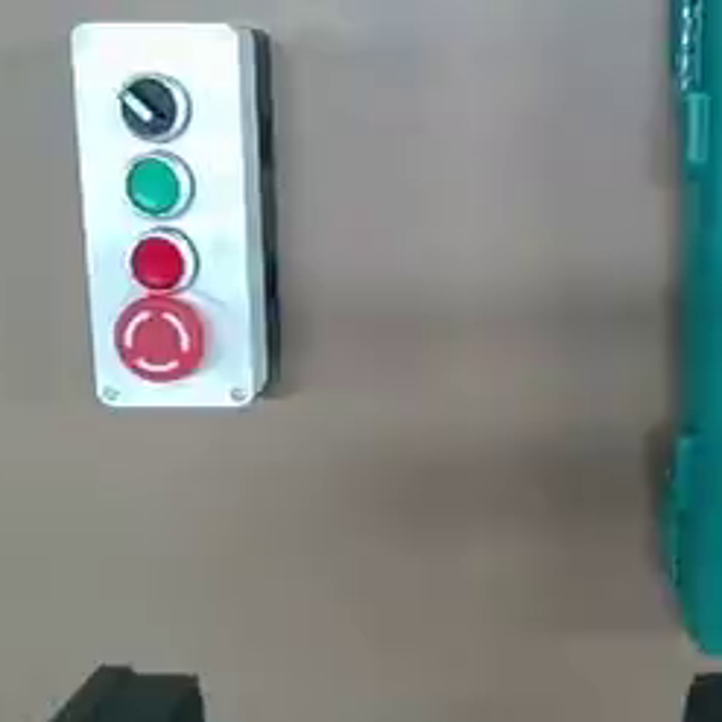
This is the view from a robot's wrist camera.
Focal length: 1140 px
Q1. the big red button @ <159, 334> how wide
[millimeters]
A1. 38 millimeters

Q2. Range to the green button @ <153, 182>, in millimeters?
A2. 484 millimeters

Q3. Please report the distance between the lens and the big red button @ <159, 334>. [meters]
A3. 0.490 meters

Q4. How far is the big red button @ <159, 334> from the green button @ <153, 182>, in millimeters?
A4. 65 millimeters

